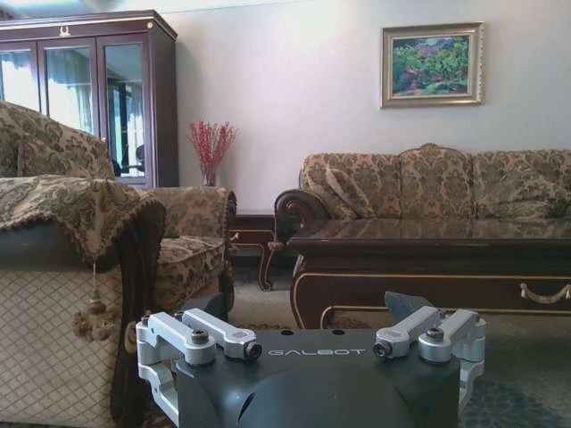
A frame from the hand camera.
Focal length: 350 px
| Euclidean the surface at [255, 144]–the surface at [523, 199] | 2.075 m |
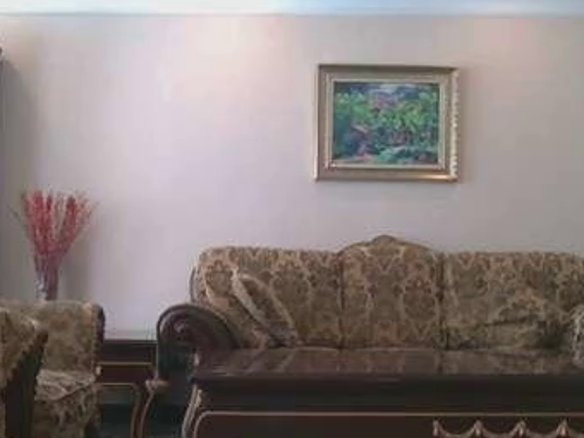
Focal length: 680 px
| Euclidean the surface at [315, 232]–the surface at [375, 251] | 0.394 m |
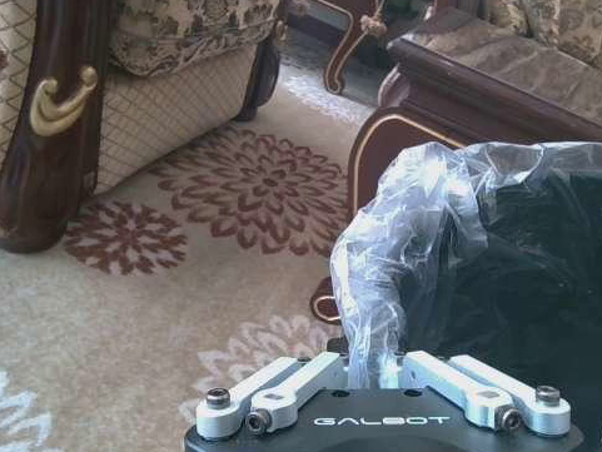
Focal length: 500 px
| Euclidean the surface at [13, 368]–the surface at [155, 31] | 0.532 m |
